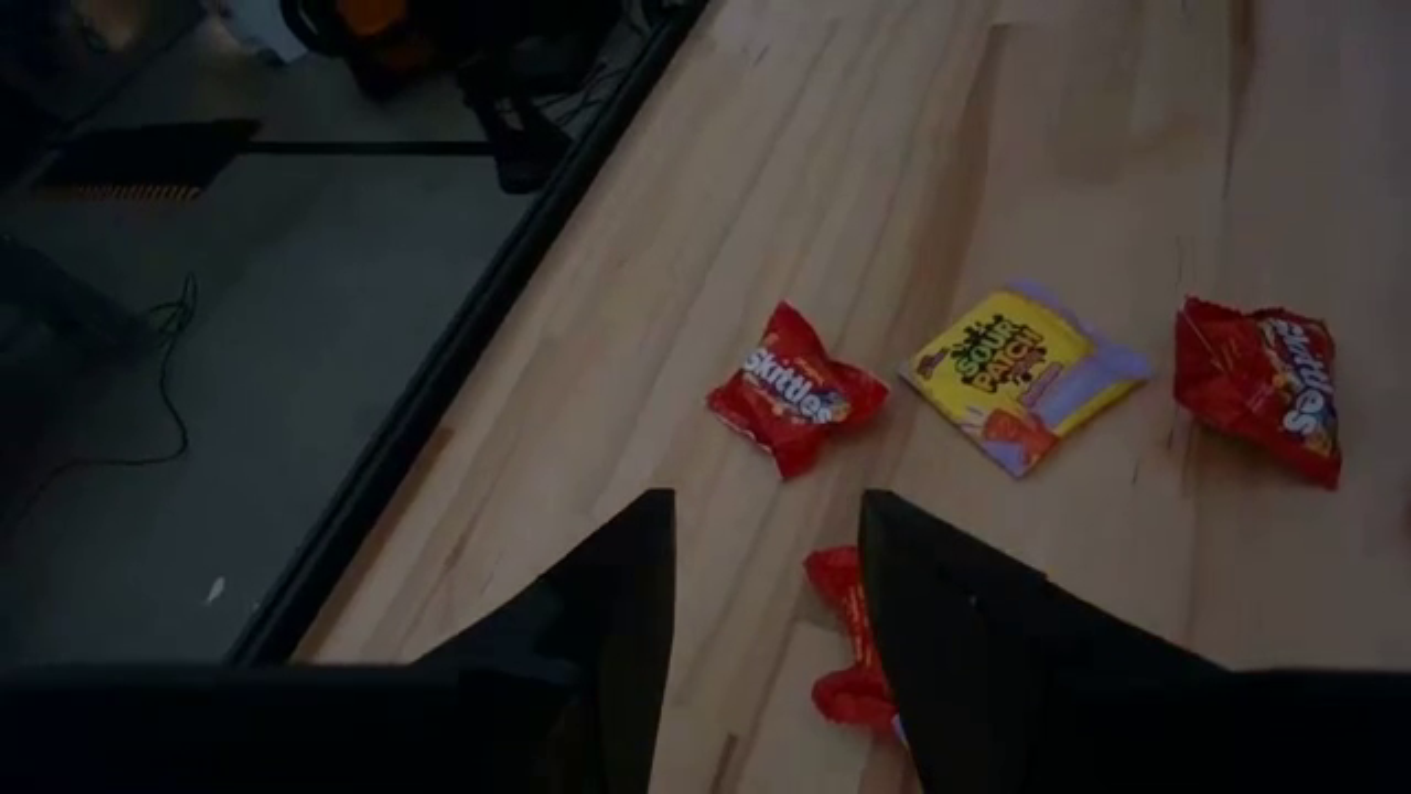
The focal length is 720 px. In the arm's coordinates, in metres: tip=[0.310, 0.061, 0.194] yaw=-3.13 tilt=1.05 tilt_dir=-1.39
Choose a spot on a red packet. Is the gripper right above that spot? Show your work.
Red packet: at (854, 695)
Spot straight below the gripper: (894, 783)
Gap right in the picture ≈ -0.008 m
Gap up in the picture ≈ 0.025 m
Picture right, in the arm's axes = (cos(yaw), sin(yaw)) = (cos(-3.13), sin(-3.13)) = (-1.000, -0.012)
Picture up, in the arm's axes = (-sin(yaw), cos(yaw)) = (0.012, -1.000)
Move = gap right * picture right + gap up * picture up = -0.008 * (-1.000, -0.012) + 0.025 * (0.012, -1.000) = (0.008, -0.025) m
Goal = tip + move = (0.310, 0.061) + (0.008, -0.025) = (0.318, 0.036) m
Distance to move = sqrt(0.008^2 + (-0.025)^2) = 0.026 m
Lined up (within 0.02 m)? 0.026 >= 0.02, so no
